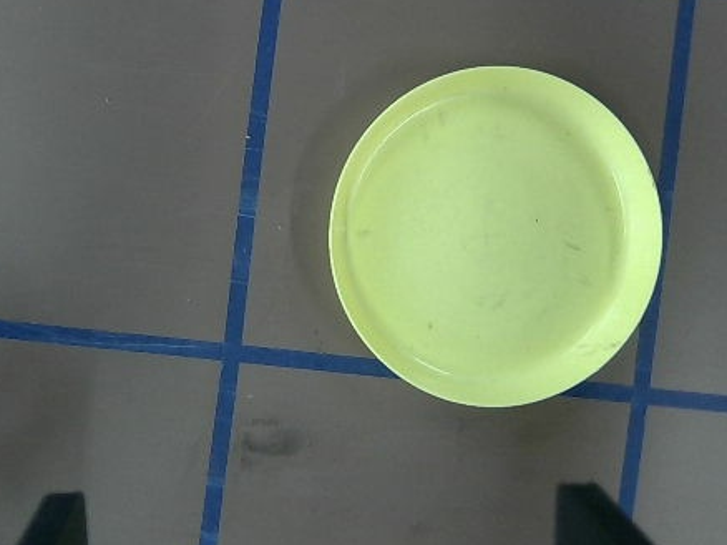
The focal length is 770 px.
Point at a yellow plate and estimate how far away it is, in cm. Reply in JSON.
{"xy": [495, 236], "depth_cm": 42.9}
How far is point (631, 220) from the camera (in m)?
0.43
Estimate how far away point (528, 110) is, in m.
0.42
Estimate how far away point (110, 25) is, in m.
0.42
